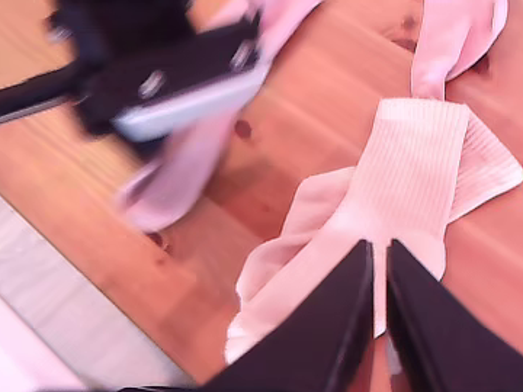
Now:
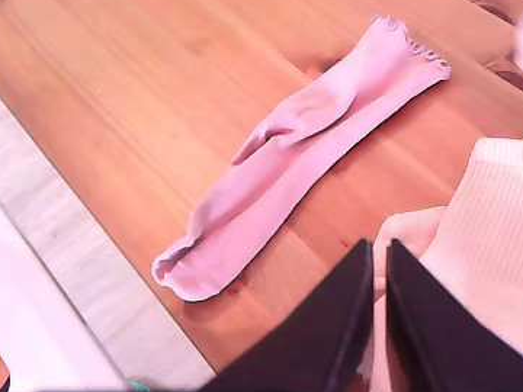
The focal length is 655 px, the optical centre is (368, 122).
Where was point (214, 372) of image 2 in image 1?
[148, 338]
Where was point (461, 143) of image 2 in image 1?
[365, 107]
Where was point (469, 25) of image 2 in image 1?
out of view
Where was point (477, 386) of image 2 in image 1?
on the gripper
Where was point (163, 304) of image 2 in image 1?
[92, 281]
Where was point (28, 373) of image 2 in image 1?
out of view
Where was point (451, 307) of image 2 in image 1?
on the gripper
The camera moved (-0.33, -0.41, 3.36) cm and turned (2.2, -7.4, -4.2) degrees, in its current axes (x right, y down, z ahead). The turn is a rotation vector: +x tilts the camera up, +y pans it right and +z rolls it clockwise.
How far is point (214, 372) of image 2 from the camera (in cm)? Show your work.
Match in image 1: (148, 338)
Lens distortion: small
With the camera's turn undone = (148, 338) rotated by (-2.2, 7.4, 4.2) degrees = (221, 345)
Disparity in y = 345 - 372 = -27 px
Pixels from centre = 345 - 122 = 223 px
Depth = (focal length * move down - pixels from centre * move ahead) / disparity = (655 * (-0.41) - 223 * 3.36) / (-27) = (-268.55 - 749.28) / (-27) = -1017.83 / (-27) = 37.7 cm
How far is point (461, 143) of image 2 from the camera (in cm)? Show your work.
Match in image 1: (365, 107)
Lens distortion: small
With the camera's turn undone = (365, 107) rotated by (-2.2, 7.4, 4.2) degrees = (450, 135)
Disparity in x = 450 - 461 = -11 px
Pixels from centre = 450 - 368 = 82 px
Depth = (focal length * move right - pixels from centre * move ahead) / disparity = (655 * (-0.33) - 82 * 3.36) / (-11) = (-216.15 - 275.52) / (-11) = -491.67 / (-11) = 44.7 cm
